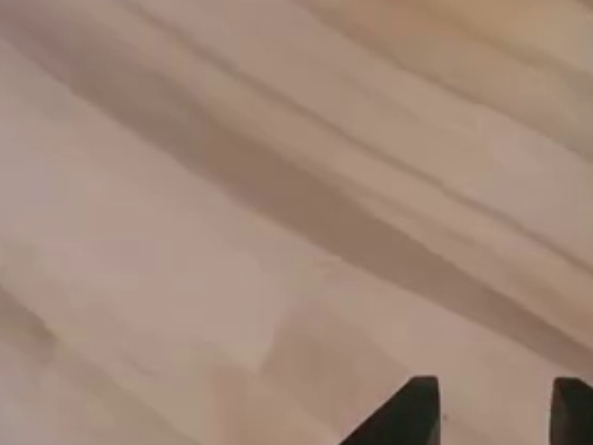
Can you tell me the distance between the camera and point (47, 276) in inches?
14.88

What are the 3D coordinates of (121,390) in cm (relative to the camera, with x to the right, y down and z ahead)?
(-8.4, 8.4, 35.5)

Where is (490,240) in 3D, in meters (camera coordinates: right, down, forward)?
(0.080, 0.007, 0.275)

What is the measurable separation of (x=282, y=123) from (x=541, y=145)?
116 mm

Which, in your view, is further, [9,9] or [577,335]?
[9,9]

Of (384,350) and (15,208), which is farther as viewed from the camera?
(15,208)

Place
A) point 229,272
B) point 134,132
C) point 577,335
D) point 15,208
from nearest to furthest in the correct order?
point 577,335, point 229,272, point 134,132, point 15,208

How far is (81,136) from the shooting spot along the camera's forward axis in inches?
14.60

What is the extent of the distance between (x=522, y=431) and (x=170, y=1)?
25.4 centimetres

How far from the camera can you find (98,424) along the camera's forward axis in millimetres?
361

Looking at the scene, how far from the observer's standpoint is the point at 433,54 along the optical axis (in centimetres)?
29.0

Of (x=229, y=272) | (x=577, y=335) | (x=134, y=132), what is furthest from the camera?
(x=134, y=132)

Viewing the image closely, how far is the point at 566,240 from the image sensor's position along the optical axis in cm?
26.1

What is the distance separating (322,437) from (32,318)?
0.17 metres

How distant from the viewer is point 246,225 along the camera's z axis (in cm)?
32.7

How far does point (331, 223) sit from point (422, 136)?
0.06 m

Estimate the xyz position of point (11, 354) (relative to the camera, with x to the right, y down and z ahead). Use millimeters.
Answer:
(-144, 70, 387)

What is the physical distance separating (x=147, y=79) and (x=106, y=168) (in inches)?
1.88

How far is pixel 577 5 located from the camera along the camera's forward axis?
264mm

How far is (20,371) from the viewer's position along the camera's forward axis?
1.260 feet

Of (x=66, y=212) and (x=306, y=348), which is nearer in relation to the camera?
(x=306, y=348)

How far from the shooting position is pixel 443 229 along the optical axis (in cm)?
28.4

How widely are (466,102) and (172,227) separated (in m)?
0.15
